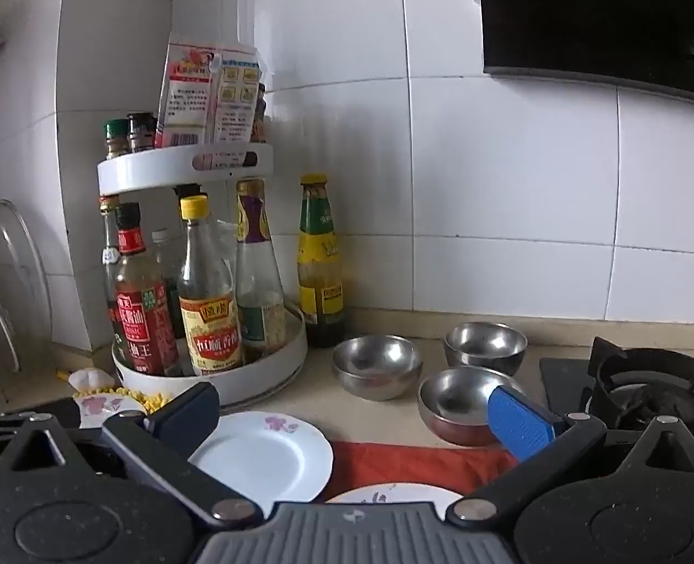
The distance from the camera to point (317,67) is 23.7 inches.
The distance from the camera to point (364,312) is 26.9 inches.
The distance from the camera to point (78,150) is 19.8 inches.
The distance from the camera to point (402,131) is 23.4 inches.
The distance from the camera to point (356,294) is 27.3 inches.
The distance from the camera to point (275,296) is 20.2 inches.
